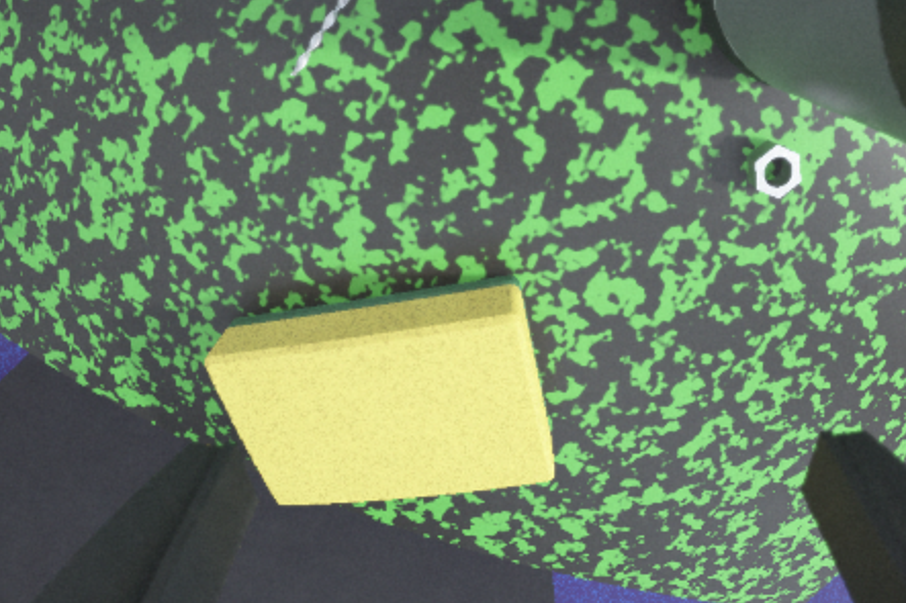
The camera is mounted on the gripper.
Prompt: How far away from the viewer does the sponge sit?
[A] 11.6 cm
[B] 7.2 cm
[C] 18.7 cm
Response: [C]

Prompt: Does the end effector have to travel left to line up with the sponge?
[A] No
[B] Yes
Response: [B]

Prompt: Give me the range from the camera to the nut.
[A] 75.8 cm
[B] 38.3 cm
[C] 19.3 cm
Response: [C]

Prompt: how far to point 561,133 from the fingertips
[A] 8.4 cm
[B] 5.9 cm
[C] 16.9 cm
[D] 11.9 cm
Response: [D]

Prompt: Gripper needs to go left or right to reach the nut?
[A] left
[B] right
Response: [B]

